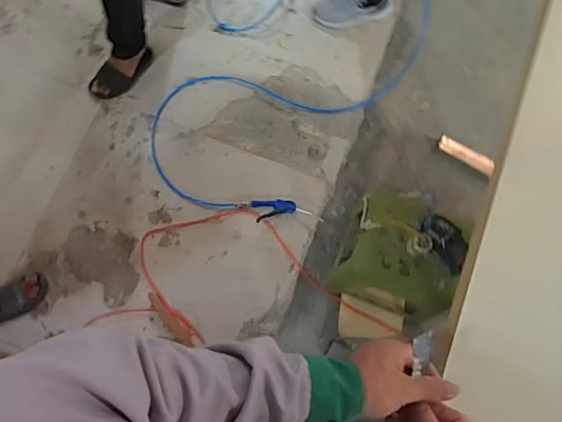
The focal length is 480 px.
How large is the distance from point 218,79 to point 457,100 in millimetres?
819

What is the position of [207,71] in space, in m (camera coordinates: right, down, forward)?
(-0.247, -0.470, 1.610)

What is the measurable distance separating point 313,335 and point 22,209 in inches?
38.38

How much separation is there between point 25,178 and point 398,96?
1217 mm

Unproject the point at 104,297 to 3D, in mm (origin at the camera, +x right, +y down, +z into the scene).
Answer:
(-523, 257, 1413)

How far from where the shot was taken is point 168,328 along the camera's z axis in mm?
1389

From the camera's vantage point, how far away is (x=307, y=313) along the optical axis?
1.444m

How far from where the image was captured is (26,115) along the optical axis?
5.078 feet

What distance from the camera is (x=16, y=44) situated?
1593 mm

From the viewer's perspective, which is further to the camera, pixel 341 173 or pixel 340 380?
pixel 341 173

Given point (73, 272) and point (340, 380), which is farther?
point (73, 272)

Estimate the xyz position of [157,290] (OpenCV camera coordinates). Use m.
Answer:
(-0.368, 0.237, 1.420)

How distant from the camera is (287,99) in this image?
1603mm

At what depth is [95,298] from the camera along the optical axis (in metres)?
1.410

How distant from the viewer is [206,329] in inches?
55.23

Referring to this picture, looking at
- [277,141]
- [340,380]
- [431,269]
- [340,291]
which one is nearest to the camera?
[340,380]

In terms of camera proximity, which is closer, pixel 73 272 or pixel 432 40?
pixel 73 272

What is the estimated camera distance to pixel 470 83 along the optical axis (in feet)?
5.290

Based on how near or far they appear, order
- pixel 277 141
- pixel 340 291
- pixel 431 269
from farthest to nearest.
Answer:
pixel 277 141
pixel 340 291
pixel 431 269

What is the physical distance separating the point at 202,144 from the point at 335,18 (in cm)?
63.8

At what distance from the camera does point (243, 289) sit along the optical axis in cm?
143.7

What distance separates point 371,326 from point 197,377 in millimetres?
1058

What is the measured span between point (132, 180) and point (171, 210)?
0.161 m
